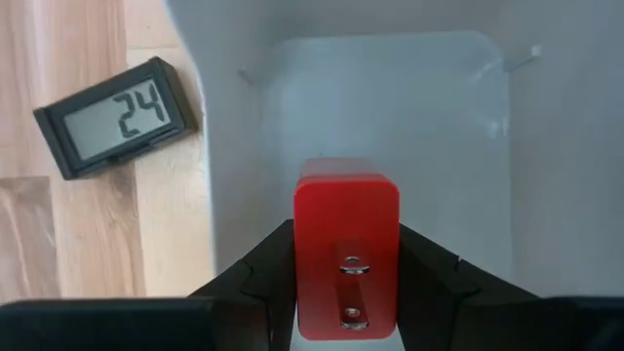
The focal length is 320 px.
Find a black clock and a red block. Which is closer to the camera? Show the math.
Black clock: at (116, 116), depth ~ 14.6 cm
Red block: at (347, 248), depth ~ 8.7 cm
Depths: 8.7 < 14.6
Closer to the camera: red block
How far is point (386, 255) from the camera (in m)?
0.087
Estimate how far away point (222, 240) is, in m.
0.109
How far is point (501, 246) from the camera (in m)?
0.157
